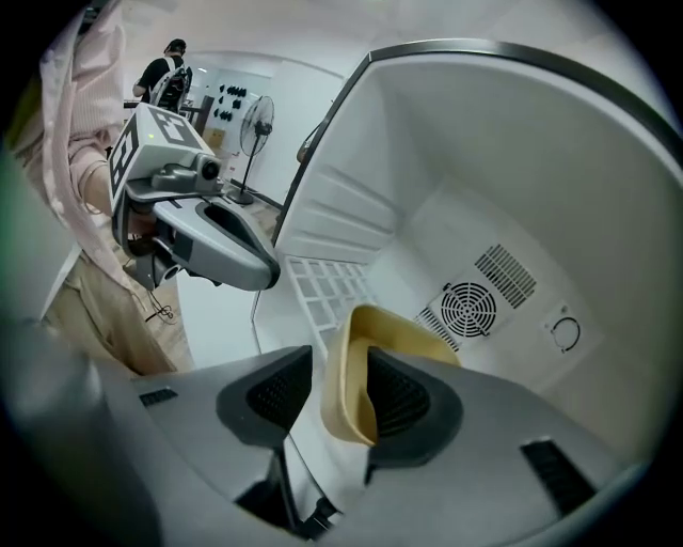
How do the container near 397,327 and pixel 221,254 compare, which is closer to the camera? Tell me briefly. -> I'd say pixel 221,254.
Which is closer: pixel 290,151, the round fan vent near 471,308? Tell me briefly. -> The round fan vent near 471,308 is closer.
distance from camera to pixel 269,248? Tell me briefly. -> Pixel 269,248 sits about 13.4 centimeters away.
